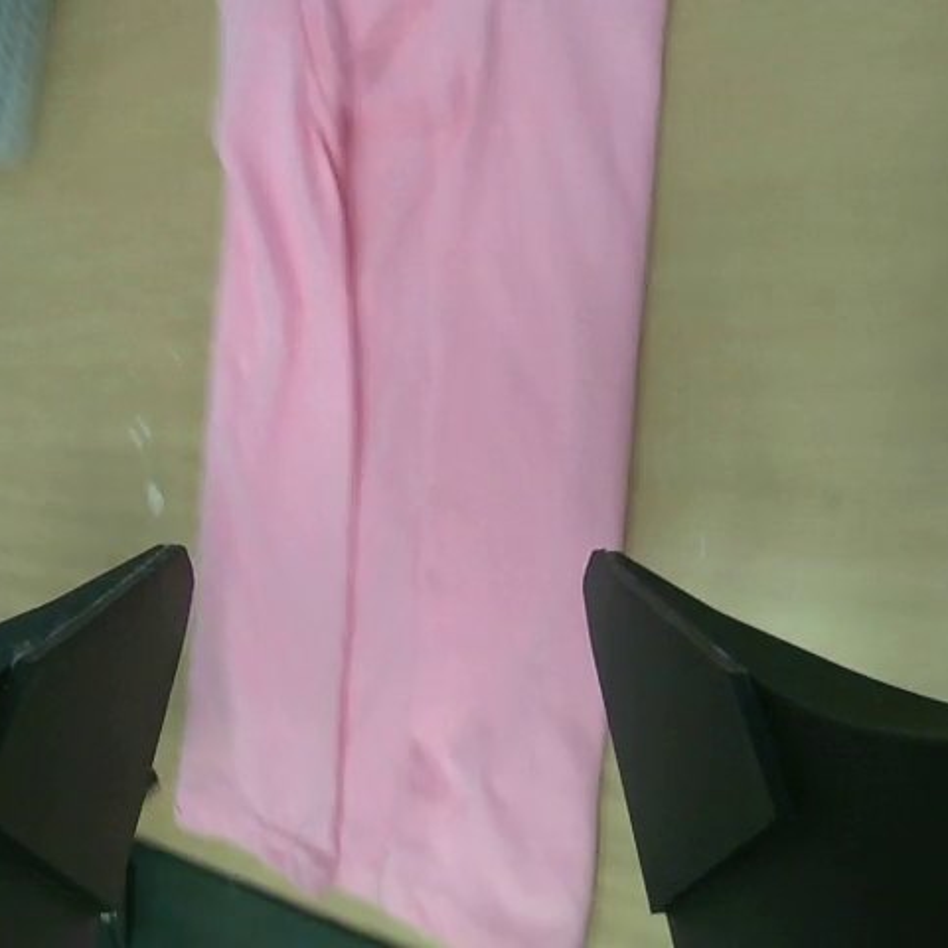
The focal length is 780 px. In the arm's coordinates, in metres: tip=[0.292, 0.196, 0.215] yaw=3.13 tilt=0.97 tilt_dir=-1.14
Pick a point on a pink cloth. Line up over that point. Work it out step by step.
Pink cloth: at (439, 158)
Where the gripper would land: (643, 507)
Error right in the picture ≈ -0.090 m
Error up in the picture ≈ 0.155 m
Picture right, in the arm's axes = (cos(yaw), sin(yaw)) = (cos(3.13), sin(3.13)) = (-1.000, 0.012)
Picture up, in the arm's axes = (-sin(yaw), cos(yaw)) = (-0.012, -1.000)
Move = error right * picture right + error up * picture up = -0.090 * (-1.000, 0.012) + 0.155 * (-0.012, -1.000) = (0.088, -0.156) m
Goal = tip + move = (0.292, 0.196) + (0.088, -0.156) = (0.380, 0.040) m
Length of the move = sqrt(0.088^2 + (-0.156)^2) = 0.179 m
Lined up to begin with (within 0.02 m)? 0.179 >= 0.02, so no
